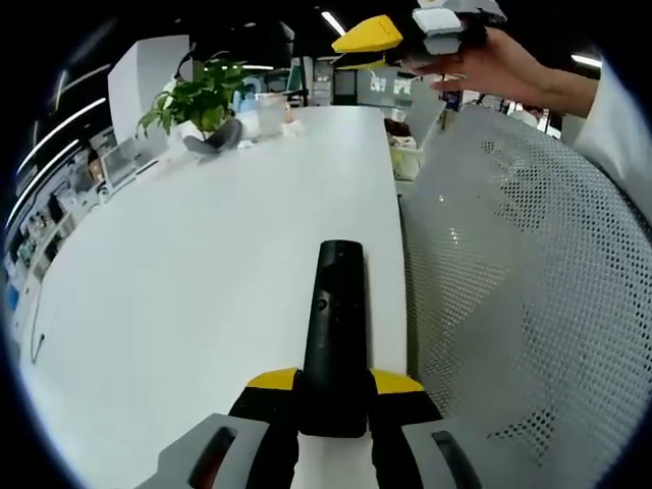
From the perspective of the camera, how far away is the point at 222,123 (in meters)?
0.462

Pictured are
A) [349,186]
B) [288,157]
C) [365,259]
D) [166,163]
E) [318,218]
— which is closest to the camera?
[365,259]

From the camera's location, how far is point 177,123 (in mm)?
398

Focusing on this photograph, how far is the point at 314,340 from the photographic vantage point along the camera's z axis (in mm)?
116

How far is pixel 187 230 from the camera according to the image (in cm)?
23.3

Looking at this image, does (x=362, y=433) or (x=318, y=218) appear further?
(x=318, y=218)

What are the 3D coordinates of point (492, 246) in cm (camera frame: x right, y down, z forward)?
(11.4, -1.1, 12.8)

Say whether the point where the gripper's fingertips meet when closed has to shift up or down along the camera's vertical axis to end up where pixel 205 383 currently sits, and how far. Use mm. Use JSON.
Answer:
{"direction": "down", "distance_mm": 35}

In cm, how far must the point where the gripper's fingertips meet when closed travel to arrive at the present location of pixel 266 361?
4.8

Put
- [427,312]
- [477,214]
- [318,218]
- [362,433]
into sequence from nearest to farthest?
[362,433]
[477,214]
[427,312]
[318,218]

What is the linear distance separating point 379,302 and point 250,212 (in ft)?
0.627

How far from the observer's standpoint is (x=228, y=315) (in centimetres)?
15.3

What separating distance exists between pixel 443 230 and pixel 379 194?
120mm

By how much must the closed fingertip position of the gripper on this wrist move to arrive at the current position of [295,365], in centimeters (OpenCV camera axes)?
(-2.4, 1.7, 0.3)

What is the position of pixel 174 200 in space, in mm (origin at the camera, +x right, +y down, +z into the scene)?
(-300, -113, 303)

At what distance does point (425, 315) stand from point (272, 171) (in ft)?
1.051

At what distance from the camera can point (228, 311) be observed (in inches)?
6.10

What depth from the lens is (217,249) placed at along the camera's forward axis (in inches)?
8.11

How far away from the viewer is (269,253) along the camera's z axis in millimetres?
200

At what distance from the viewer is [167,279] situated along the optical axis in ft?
0.579

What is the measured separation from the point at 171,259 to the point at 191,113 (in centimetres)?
48.6

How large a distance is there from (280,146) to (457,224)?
442 millimetres

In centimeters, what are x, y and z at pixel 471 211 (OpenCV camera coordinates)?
(11.4, -4.3, 15.4)

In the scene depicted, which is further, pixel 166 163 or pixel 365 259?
pixel 166 163

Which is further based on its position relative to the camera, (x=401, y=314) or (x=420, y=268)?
(x=420, y=268)

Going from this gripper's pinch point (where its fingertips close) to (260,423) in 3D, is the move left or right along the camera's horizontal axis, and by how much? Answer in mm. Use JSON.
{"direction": "left", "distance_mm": 24}

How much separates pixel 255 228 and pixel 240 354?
0.466ft
